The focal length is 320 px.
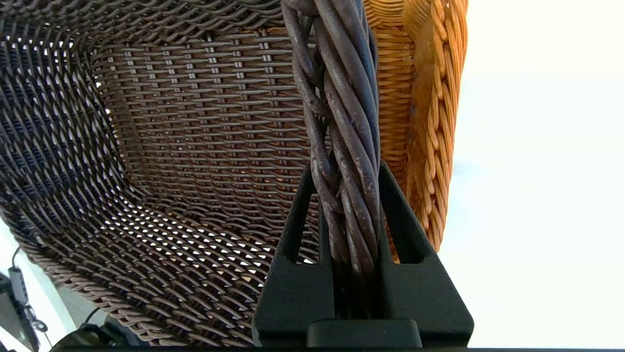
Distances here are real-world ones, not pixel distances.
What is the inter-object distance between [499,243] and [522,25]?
0.180 metres

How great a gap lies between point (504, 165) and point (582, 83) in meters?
0.077

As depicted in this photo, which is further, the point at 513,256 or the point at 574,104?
the point at 513,256

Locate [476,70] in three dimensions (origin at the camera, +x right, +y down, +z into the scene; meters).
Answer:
(0.134, -0.088, 0.256)

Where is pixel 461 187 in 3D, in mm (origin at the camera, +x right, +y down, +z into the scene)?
(135, 9, 285)

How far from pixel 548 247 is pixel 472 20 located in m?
0.199

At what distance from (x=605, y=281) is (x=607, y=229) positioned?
4.6 cm

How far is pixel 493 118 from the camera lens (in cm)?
25.9

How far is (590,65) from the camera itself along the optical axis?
0.223 meters

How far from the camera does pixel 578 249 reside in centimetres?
25.7

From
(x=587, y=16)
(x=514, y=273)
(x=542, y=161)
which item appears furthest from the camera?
(x=514, y=273)

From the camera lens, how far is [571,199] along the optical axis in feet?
0.819

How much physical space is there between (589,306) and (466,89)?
210 millimetres

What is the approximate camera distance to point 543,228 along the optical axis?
0.264 meters

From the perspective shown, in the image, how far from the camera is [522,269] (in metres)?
0.280

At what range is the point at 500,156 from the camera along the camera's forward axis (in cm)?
26.4

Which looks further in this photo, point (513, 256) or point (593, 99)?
point (513, 256)

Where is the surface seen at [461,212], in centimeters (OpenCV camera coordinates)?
(13.8, 3.2, 29.1)

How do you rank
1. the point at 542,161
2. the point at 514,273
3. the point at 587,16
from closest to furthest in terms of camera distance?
the point at 587,16
the point at 542,161
the point at 514,273

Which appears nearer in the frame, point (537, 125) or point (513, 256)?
point (537, 125)

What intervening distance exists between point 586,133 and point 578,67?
4.8cm

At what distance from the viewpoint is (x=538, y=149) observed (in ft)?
0.822

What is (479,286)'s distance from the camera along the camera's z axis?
302mm
